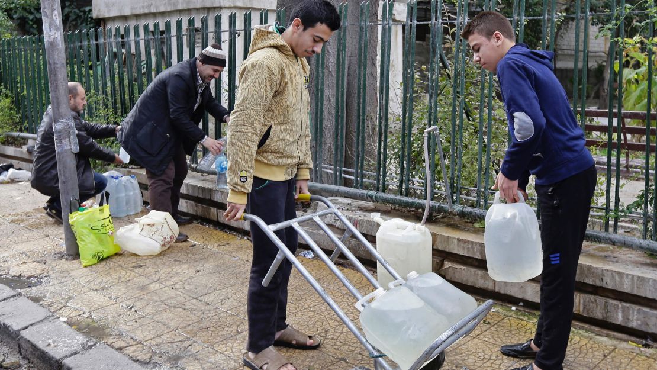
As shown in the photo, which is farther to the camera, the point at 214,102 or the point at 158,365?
the point at 214,102

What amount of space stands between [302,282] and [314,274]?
19 centimetres

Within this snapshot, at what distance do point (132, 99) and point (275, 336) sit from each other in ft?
15.5

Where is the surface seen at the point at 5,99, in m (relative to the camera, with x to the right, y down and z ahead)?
(-5.09, -1.34, 9.73)

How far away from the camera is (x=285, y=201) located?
3.52 meters

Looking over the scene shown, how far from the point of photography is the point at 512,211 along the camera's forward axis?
10.7 feet

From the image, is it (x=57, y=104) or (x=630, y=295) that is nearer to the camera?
(x=630, y=295)

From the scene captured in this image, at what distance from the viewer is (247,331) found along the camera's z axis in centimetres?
396

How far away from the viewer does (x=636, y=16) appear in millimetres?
4363

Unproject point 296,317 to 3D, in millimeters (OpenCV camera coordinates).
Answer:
(-213, 891, 4156)

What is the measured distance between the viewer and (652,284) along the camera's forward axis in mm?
3482

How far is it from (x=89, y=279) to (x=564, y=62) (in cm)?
2238

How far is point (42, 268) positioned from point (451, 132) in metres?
3.58

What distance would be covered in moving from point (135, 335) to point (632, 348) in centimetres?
299

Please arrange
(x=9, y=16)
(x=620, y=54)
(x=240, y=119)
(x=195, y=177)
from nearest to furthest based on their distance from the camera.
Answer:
(x=240, y=119)
(x=620, y=54)
(x=195, y=177)
(x=9, y=16)

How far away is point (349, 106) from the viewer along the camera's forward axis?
607cm

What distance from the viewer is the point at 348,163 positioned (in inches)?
236

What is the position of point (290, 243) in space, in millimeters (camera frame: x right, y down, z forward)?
(-217, 339, 3578)

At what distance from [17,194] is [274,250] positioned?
245 inches

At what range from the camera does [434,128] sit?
3941mm

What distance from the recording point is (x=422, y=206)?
481 centimetres

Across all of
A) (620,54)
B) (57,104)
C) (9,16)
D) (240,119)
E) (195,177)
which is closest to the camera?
(240,119)

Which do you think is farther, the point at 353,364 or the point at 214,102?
the point at 214,102
